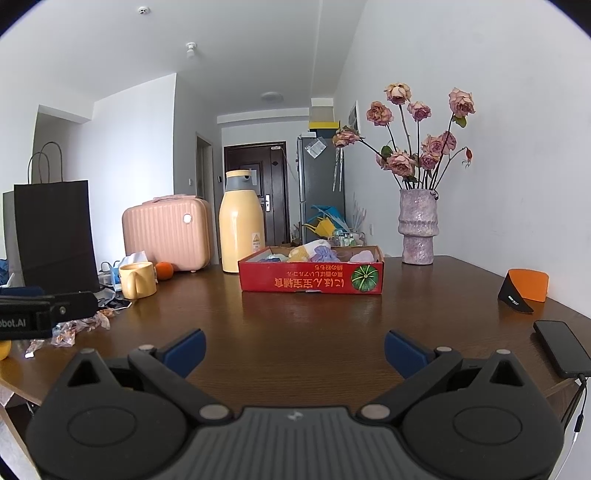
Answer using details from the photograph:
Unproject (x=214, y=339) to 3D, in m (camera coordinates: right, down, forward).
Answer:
(-0.129, 0.115, 0.403)

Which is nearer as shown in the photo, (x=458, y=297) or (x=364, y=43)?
(x=458, y=297)

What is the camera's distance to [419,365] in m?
0.103

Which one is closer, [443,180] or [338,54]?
[443,180]

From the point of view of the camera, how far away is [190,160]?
129.44 inches

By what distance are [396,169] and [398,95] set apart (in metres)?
0.221

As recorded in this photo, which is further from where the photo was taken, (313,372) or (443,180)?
(443,180)

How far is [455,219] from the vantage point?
2.957ft

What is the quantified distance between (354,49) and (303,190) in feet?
5.991

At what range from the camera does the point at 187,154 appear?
3.168m

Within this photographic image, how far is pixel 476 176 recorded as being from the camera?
2.395 ft

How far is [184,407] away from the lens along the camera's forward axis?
2.38 inches

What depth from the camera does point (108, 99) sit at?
2.500 meters

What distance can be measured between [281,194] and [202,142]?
1769 millimetres

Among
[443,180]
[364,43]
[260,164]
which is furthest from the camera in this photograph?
[260,164]

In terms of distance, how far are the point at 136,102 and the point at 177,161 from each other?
1031mm

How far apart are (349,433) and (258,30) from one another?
2.924 meters

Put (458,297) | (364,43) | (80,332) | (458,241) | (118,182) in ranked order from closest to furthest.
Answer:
(80,332) → (458,297) → (458,241) → (364,43) → (118,182)

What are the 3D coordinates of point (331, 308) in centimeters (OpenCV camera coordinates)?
(6.4, 8.3, 51.0)

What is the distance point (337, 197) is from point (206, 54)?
7.709ft

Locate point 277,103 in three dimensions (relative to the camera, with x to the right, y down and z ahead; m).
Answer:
(-0.331, -2.685, 4.012)

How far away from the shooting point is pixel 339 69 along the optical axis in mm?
2633

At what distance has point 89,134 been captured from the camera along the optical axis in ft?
8.506
